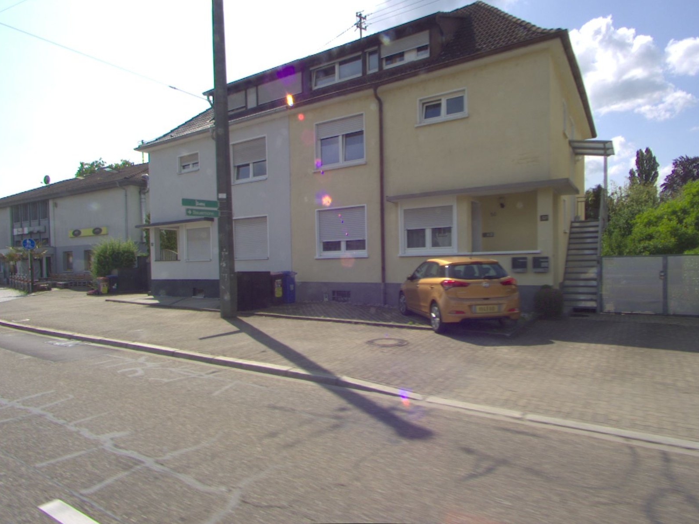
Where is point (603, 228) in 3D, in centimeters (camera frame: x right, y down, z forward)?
(810, -102, 1353)

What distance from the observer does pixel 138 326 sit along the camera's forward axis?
1048 centimetres

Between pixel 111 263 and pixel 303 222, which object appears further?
pixel 111 263

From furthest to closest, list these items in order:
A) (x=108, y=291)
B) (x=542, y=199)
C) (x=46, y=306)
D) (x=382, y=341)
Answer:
(x=108, y=291)
(x=46, y=306)
(x=542, y=199)
(x=382, y=341)

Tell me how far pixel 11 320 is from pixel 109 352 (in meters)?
6.83

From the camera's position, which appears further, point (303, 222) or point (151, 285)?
point (151, 285)

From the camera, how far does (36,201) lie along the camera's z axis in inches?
1421

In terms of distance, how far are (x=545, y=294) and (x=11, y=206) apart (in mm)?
44274

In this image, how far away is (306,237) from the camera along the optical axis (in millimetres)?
15263

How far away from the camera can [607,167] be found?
14129 millimetres

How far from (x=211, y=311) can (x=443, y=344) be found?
8.04m

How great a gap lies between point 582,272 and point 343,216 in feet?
25.2

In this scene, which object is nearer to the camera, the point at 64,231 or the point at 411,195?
the point at 411,195

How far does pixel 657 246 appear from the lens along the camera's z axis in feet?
78.0

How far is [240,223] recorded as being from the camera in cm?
1726

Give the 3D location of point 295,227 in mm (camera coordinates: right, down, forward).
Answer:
(-1932, -1179, 15524)

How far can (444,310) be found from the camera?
8.31 meters

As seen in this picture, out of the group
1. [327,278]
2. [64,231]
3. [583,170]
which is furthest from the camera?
[64,231]

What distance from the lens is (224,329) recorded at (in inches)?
386

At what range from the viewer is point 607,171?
45.8 feet

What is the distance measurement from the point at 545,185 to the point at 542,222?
0.89m

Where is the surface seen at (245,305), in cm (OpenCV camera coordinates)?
(-309, 124, 1281)

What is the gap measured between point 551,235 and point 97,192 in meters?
31.0
